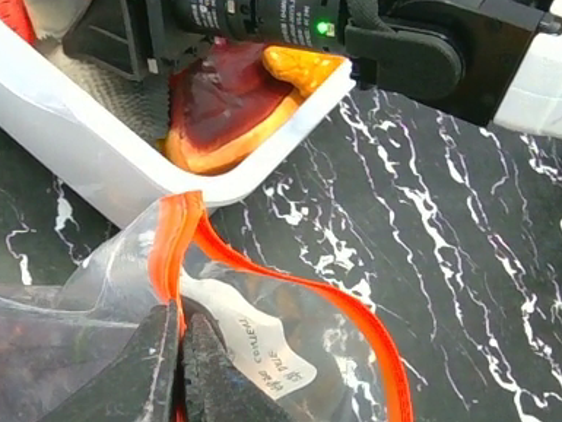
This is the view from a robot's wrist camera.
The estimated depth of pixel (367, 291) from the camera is 536 mm.
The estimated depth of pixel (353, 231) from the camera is 559 mm.
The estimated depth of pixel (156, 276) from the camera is 151 mm.
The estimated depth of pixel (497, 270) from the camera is 596 mm.
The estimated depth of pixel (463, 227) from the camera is 605 mm.
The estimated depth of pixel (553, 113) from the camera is 303 mm.
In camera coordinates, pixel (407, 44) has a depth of 295 mm.
